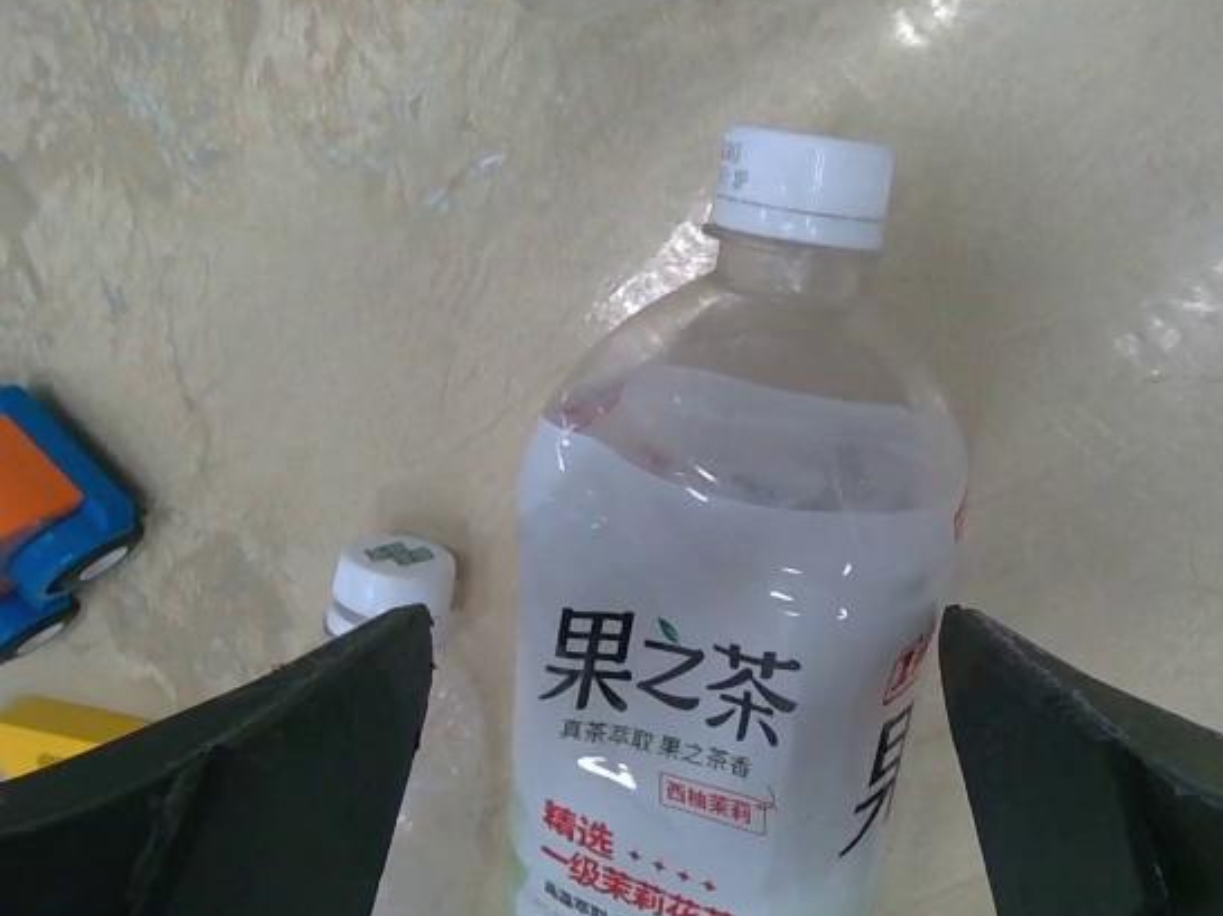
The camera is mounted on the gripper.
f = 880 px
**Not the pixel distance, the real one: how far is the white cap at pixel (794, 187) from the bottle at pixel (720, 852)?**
4.3 inches.

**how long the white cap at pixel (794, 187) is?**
1.1 inches.

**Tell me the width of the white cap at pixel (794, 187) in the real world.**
0.6 inches.

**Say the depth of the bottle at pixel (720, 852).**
5.8 inches.

